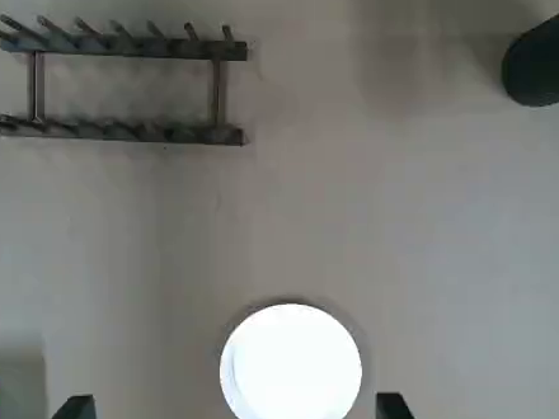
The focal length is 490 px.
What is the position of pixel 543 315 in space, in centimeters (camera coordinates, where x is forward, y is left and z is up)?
(64.8, -34.7, -14.0)

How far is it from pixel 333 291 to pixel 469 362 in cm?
20.6

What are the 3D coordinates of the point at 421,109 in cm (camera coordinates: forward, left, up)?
(63.2, -17.9, 12.6)

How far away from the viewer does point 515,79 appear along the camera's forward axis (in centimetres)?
60.1

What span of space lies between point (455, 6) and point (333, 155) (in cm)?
23.8

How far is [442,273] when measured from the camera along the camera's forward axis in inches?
25.39

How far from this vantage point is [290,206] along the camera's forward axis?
25.17 inches

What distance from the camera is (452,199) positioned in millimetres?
639

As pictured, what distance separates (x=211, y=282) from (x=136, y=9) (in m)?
0.362

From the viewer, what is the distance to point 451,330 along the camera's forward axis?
0.649 meters

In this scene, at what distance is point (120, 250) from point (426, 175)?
0.410 m

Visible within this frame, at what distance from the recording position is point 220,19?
62.5cm

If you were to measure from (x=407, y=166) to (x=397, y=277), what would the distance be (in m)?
0.144

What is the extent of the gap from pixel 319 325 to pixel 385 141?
25.4cm

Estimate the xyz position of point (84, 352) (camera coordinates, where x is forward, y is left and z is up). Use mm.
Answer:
(650, 264, -193)

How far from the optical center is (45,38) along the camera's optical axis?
61.3 centimetres

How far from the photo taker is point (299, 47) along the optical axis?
0.627m

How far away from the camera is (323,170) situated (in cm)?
63.6
